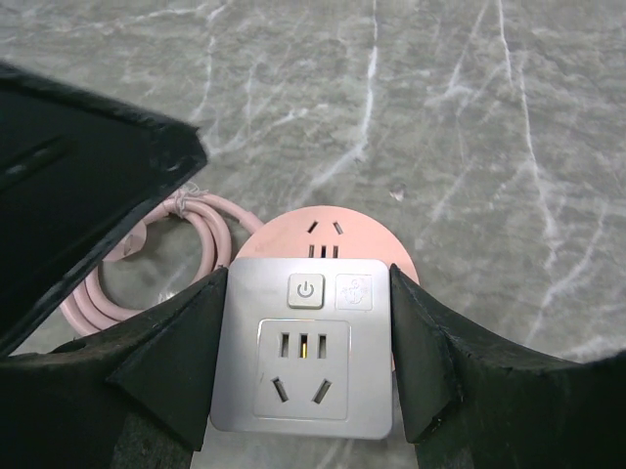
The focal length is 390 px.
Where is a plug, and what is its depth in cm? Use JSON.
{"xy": [303, 368], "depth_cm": 13.1}
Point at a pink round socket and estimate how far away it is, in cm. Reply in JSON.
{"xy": [323, 230], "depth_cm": 21.0}
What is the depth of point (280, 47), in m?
0.301
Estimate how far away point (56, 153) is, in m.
0.079
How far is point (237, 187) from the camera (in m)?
0.256
